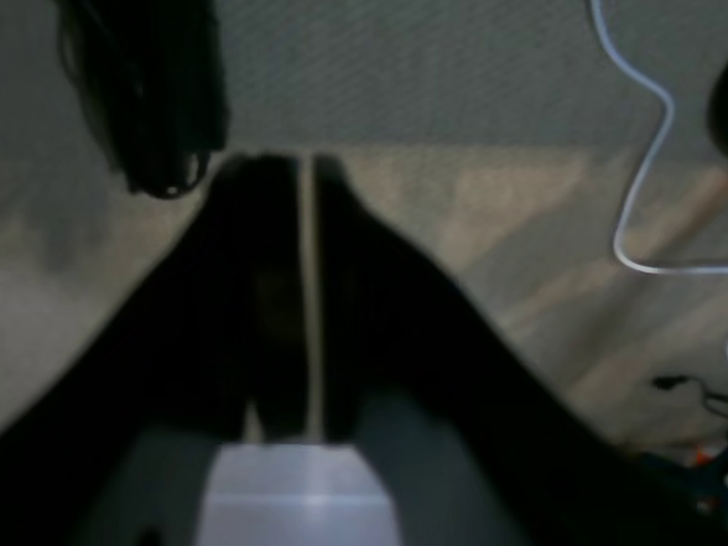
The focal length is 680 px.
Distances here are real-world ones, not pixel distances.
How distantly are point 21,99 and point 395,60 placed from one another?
375mm

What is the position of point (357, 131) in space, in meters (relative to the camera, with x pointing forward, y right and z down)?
(0.705, -0.009, -0.147)

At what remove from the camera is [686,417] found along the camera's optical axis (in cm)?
115.5

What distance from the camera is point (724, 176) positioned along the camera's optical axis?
0.80 m

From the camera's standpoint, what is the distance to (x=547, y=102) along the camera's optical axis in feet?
2.31

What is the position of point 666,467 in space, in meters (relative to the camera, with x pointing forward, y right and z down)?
(1.194, 0.502, 0.325)

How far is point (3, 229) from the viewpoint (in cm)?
76.6

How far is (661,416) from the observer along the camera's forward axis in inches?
45.32

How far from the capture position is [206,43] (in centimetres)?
57.8

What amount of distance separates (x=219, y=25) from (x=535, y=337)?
611 mm

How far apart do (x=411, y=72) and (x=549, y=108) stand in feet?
0.50

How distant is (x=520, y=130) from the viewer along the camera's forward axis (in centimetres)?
72.6

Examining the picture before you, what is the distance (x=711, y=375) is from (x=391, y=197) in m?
0.62

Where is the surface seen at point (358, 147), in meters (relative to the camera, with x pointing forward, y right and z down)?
(0.721, -0.008, -0.133)

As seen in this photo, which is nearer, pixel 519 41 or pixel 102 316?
pixel 519 41

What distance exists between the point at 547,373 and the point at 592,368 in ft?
0.21

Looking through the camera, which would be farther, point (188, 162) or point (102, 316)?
point (102, 316)

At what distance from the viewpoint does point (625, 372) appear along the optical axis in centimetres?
105.3

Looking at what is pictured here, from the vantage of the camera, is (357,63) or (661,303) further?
(661,303)

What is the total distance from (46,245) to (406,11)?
49.8 cm

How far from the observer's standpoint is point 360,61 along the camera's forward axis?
64.9 cm
